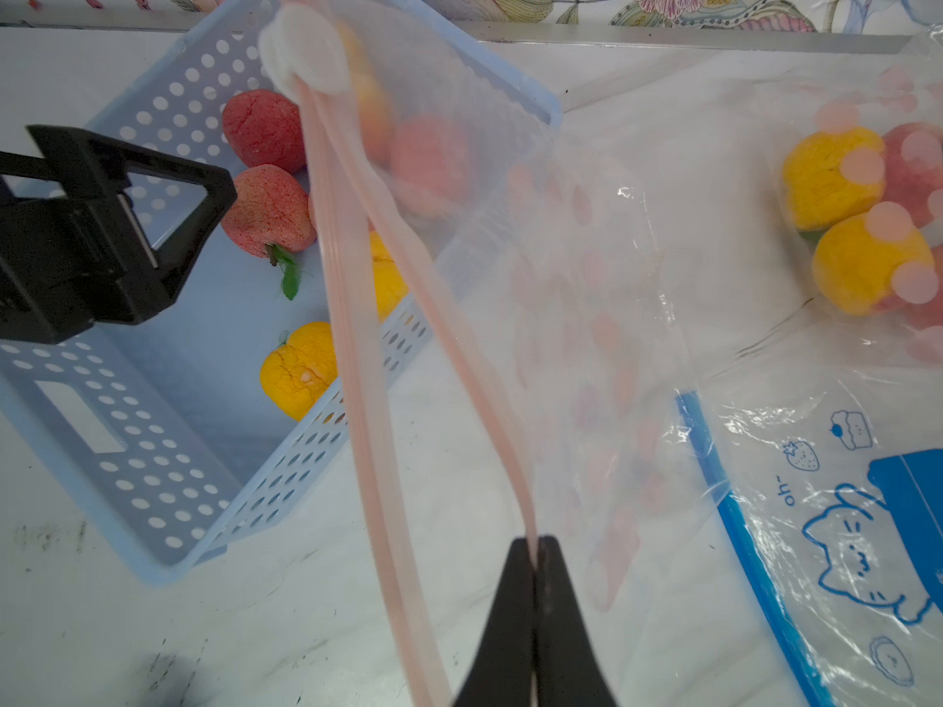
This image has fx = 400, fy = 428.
the blue basket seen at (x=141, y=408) forward separation from the fingertips along the tool axis = 16.5 centimetres
the blue basket offset from gripper (L/R) = Left by 27.8 centimetres
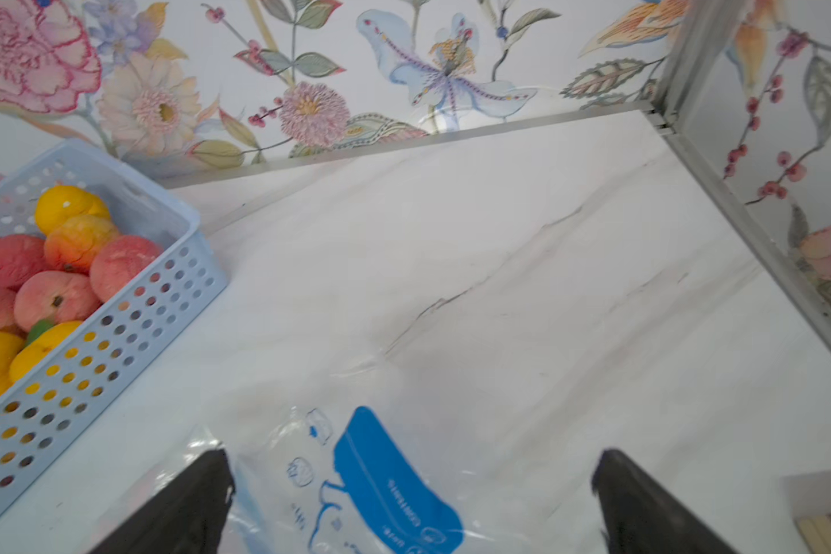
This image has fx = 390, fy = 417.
the peach seen at (x=55, y=297) forward separation from the fingertips along the tool axis = 22.9 centimetres
the basket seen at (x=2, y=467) offset from gripper (L/R) = Left by 29.4 centimetres
